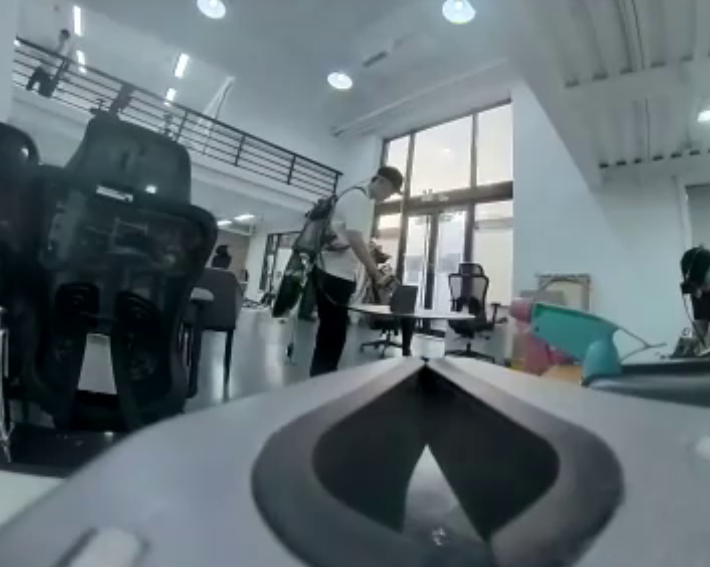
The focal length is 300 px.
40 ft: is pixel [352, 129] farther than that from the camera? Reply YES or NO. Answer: NO
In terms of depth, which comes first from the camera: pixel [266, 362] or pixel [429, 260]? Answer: pixel [266, 362]
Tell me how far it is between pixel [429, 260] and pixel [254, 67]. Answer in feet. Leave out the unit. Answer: 17.5
